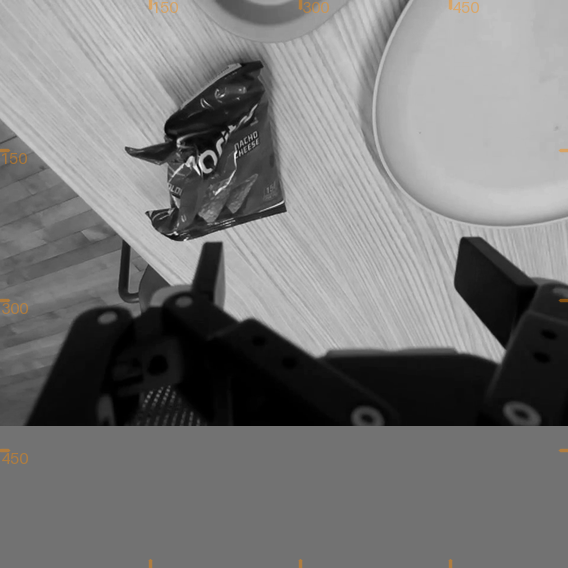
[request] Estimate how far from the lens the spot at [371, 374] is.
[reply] 0.089 m
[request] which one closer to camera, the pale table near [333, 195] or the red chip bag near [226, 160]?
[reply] the red chip bag
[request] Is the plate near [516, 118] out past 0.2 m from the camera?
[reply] yes
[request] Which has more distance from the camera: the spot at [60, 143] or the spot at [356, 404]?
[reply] the spot at [60, 143]
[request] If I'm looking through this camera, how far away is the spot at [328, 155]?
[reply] 0.368 m
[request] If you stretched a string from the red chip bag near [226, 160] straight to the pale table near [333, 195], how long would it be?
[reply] 0.121 m
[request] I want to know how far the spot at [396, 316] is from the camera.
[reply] 0.506 m
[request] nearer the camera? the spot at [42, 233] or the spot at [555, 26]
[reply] the spot at [555, 26]
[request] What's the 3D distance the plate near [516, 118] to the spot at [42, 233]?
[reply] 1.422 m
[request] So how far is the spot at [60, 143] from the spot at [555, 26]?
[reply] 0.382 m
